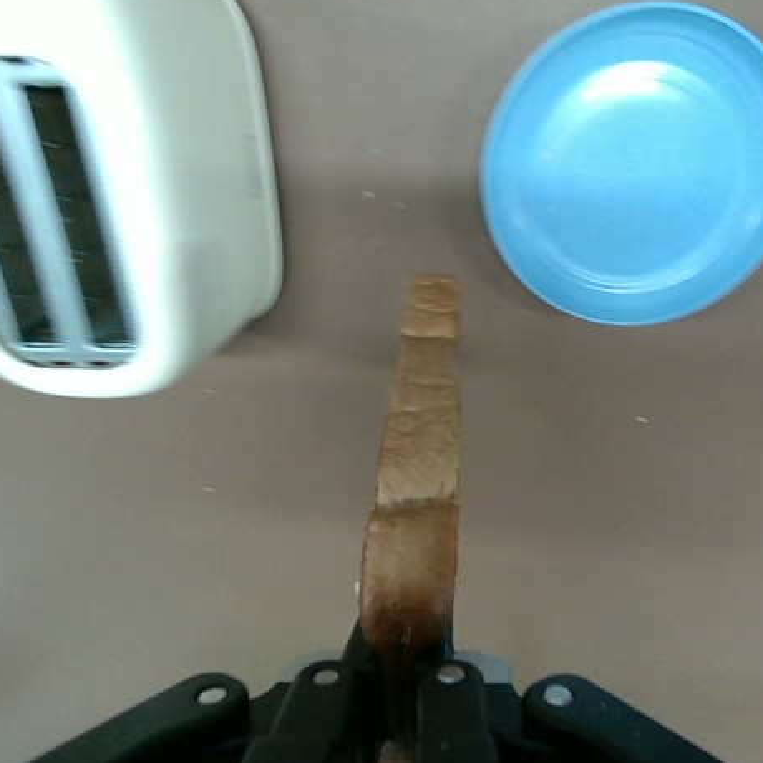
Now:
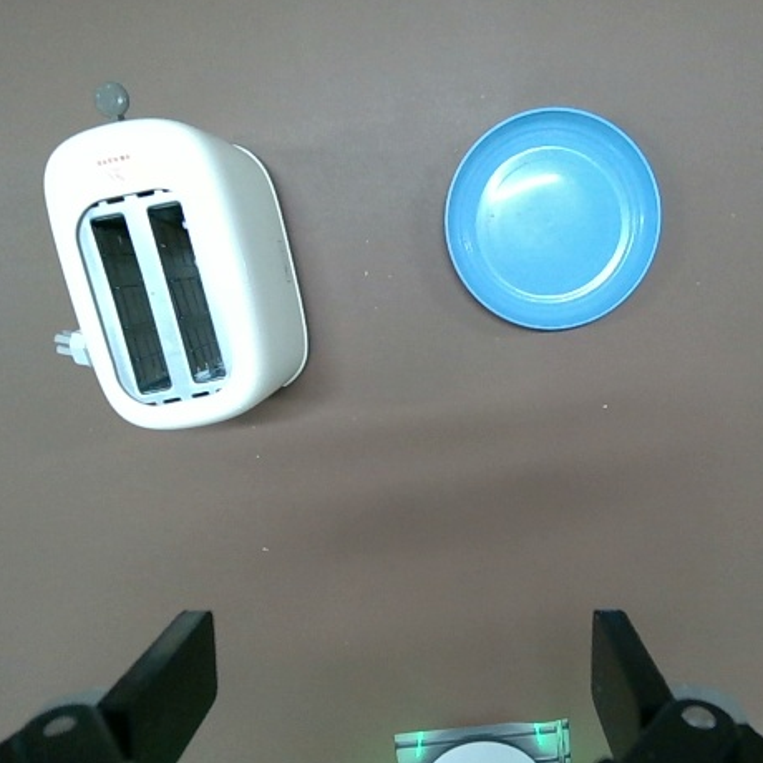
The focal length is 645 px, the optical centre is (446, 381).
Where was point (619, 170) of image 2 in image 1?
[753, 118]
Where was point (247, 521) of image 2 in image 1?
[191, 456]
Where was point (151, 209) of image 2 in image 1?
[27, 85]
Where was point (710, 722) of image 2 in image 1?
on the gripper
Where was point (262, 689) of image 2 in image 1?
[195, 617]
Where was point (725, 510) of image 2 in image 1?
[749, 558]
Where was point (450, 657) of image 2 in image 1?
hidden
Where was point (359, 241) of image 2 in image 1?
[365, 147]
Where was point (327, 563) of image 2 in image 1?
[277, 516]
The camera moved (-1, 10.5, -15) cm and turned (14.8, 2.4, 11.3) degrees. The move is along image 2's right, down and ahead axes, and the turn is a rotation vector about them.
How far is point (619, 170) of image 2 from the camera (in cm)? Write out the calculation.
Same point in image 1: (753, 118)
Lens distortion: small
With the camera's turn undone = (753, 118) rotated by (-14.8, -2.4, -11.3) degrees = (663, 253)
Shift in y = 253 - 170 = 83 px
Pixels from centre = 253 - 381 = -128 px
Depth = (focal length * move down - pixels from centre * move ahead) / shift = (645 * 10.5 - (-128) * (-15)) / 83 = (6772.5 - 1920) / 83 = 4852.5 / 83 = 58.5 cm
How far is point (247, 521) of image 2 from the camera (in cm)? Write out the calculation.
Same point in image 1: (191, 456)
Lens distortion: small
With the camera's turn undone = (191, 456) rotated by (-14.8, -2.4, -11.3) degrees = (177, 694)
Shift in y = 694 - 521 = 173 px
Pixels from centre = 694 - 381 = 313 px
Depth = (focal length * move down - pixels from centre * move ahead) / shift = (645 * 10.5 - 313 * (-15)) / 173 = (6772.5 - (-4695)) / 173 = 11467.5 / 173 = 66.3 cm
